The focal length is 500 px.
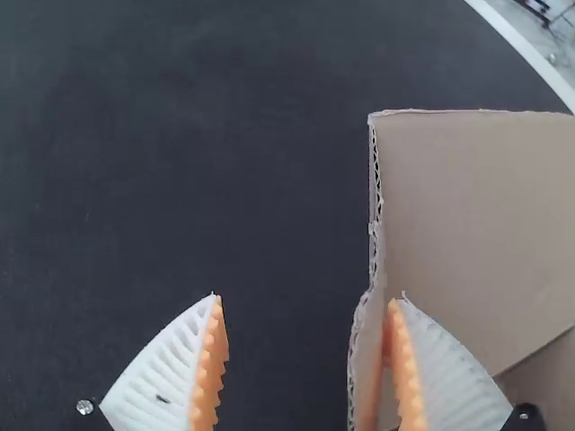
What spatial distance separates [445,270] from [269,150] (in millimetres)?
228

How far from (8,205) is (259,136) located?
214mm

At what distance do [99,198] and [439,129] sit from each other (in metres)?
0.241

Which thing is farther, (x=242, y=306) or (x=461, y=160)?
(x=242, y=306)

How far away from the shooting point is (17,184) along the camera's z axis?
0.989 ft

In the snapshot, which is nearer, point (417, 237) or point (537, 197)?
point (417, 237)

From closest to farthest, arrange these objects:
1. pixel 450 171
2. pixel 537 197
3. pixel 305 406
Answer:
pixel 450 171 → pixel 537 197 → pixel 305 406

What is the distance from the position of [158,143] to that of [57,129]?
89 millimetres

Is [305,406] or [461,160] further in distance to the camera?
[305,406]

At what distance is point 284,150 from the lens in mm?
400

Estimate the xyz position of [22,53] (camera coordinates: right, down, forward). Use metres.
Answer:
(-0.287, -0.171, 0.384)

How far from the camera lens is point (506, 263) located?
21.2 cm

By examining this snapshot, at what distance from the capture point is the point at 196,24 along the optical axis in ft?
1.584

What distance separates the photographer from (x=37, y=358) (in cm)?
23.8

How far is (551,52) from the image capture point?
314.2cm

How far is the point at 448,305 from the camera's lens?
213mm

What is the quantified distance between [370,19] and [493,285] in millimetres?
492

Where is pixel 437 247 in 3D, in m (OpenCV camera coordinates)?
(0.051, 0.009, 0.193)

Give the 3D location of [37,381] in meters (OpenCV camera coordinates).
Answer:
(-0.157, 0.090, 0.230)

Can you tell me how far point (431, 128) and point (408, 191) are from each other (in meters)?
0.025

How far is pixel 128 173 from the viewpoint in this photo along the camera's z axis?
339 mm

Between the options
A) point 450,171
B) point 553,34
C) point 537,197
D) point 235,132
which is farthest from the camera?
point 553,34

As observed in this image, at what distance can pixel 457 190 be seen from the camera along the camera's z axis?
0.618 ft
